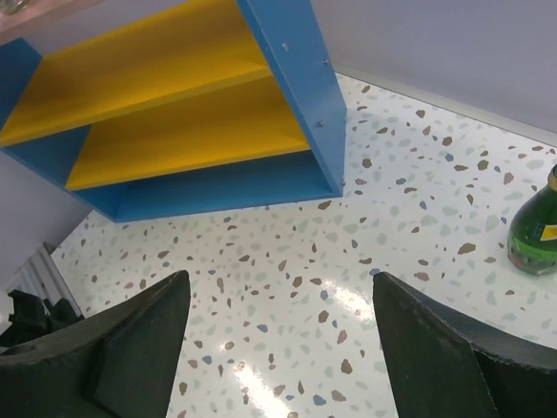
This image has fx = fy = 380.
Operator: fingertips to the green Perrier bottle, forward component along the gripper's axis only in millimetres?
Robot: 161 millimeters
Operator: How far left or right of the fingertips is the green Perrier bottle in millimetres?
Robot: Right 271 millimeters
